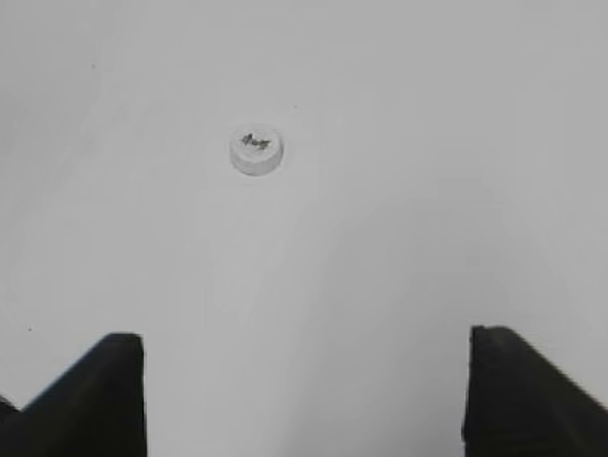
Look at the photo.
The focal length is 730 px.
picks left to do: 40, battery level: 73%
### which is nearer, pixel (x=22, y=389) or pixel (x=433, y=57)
Pixel (x=22, y=389).

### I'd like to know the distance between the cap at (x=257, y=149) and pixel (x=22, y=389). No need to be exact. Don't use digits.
Eighteen centimetres.

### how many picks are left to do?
there are 40 picks left to do.

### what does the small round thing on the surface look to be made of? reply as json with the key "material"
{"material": "plastic"}

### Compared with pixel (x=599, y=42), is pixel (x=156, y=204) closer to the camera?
Yes.

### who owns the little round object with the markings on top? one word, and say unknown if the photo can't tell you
unknown

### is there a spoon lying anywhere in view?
no, there's no spoon in view.

